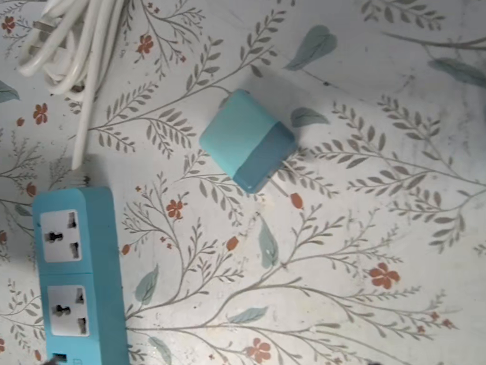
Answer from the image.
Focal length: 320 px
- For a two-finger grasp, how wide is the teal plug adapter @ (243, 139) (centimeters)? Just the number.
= 4.7
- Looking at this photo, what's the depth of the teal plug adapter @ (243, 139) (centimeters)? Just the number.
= 18.3
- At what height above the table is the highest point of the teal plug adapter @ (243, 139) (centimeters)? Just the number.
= 2.7
